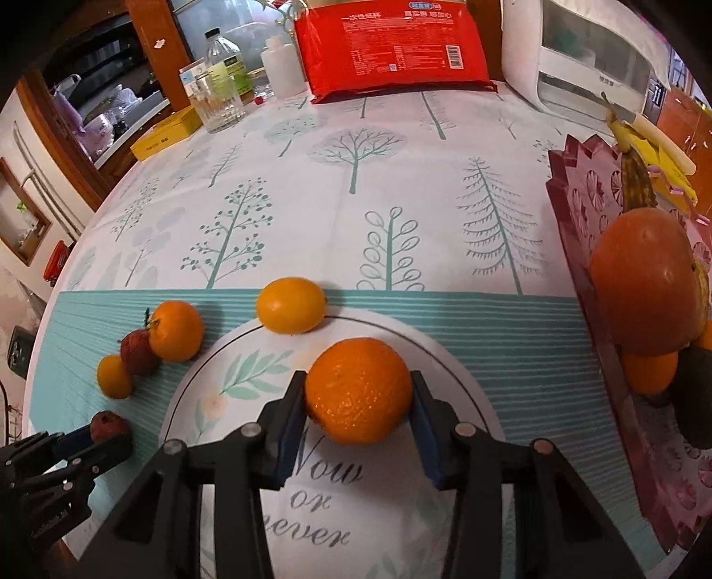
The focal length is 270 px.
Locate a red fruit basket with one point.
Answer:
(591,223)

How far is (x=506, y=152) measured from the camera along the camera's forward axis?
20.9cm

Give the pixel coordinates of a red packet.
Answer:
[390, 44]

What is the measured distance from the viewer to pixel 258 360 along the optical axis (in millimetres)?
145

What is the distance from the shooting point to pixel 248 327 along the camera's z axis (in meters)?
0.156

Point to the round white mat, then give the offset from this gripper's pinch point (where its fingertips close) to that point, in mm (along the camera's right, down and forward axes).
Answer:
(249,357), offset (-63, -7, 17)

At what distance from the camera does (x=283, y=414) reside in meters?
0.086

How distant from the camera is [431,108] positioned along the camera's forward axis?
269mm

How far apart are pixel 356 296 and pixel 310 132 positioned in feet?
0.766

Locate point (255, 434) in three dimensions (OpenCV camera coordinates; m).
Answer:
(-0.032, 0.040, 0.074)

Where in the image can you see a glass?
(218,106)

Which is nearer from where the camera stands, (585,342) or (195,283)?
(585,342)

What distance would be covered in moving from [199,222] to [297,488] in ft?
0.763

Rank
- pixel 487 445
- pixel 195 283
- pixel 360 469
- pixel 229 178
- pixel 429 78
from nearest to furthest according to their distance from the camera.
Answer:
pixel 487 445
pixel 360 469
pixel 195 283
pixel 229 178
pixel 429 78

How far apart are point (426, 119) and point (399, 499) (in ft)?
1.133

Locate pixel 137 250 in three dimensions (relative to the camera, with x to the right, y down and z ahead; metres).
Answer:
(-0.240, -0.061, 0.222)

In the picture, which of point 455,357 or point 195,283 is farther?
point 195,283

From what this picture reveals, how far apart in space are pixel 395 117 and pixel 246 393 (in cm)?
31.7

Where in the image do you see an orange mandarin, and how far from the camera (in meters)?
(359, 391), 0.092 meters

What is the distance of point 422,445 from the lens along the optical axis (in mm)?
85

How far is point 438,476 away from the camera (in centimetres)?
6.4

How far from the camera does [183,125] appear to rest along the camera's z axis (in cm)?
35.4

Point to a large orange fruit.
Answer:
(646,281)
